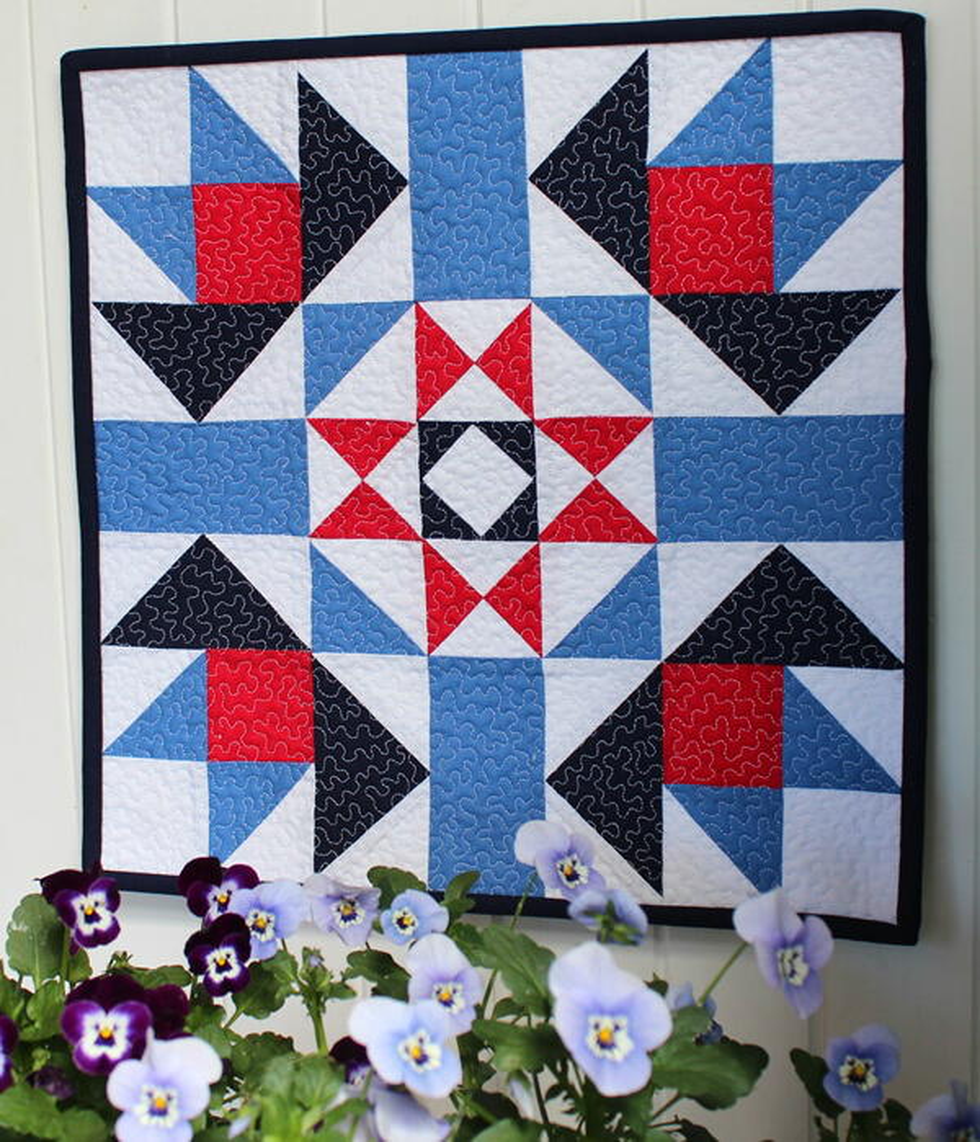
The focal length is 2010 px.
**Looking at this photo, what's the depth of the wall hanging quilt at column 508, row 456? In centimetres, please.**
114.0 cm

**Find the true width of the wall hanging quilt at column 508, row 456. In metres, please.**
0.578 m

